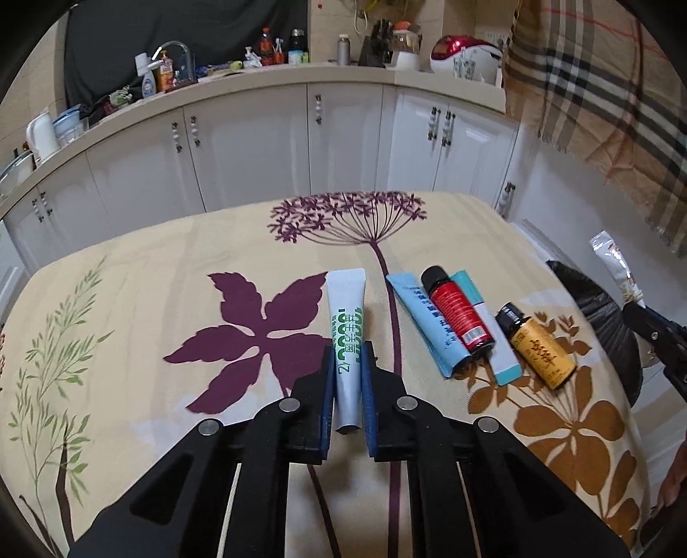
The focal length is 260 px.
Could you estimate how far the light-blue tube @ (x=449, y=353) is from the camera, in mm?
Looks like 138 mm.
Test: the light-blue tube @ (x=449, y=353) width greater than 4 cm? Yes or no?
No.
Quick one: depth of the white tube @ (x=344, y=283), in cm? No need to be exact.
That's 15 cm.
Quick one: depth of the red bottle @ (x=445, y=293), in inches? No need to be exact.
Roughly 7 in from the viewpoint.
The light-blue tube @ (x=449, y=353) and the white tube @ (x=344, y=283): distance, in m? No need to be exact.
About 0.07 m, straight-line.
